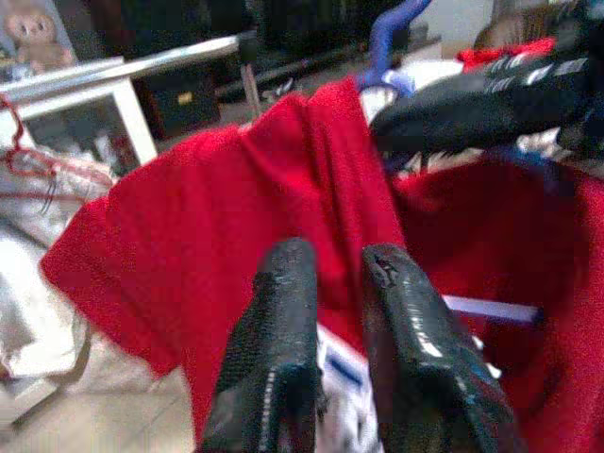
Q1. If I'm looking through this camera, how far away is the spot at pixel 228,49 in inches?
A1. 27.9

Q2. Checking: how far is the spot at pixel 211,234 from my camera right now in inches?
A2. 7.7

Q3. depth from camera for the spot at pixel 175,278
Give it in inches.
A3. 8.7

Q4. Looking at this photo, what's the depth of the spot at pixel 284,115 in inches?
A4. 6.7

Q5. Nearer to camera: the spot at pixel 277,197, or the spot at pixel 36,33?
A5. spot at pixel 277,197

